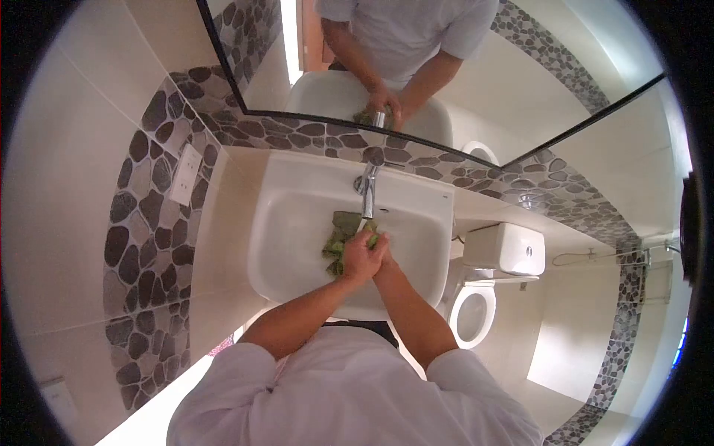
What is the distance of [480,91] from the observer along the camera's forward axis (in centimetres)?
136.0

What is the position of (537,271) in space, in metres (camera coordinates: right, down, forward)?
(0.894, 0.209, 0.784)

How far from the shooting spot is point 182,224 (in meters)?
0.403

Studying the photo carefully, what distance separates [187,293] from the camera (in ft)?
1.388

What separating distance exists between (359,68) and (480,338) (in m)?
1.401

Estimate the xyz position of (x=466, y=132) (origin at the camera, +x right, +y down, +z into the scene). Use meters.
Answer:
(1.043, -0.837, 1.697)

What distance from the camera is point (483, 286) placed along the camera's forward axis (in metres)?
1.070

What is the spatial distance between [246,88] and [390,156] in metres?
0.473

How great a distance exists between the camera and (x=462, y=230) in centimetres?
124.8

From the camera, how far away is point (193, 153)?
386mm

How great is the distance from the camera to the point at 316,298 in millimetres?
440

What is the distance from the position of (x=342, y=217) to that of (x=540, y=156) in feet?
1.657

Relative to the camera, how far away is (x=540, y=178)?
1.329 ft

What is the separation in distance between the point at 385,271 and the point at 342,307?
123 mm

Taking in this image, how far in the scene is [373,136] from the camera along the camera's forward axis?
16.59 inches

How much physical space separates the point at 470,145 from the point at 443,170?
96.1 cm

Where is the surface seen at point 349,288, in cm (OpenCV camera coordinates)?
(0.2, 12.6, 45.7)
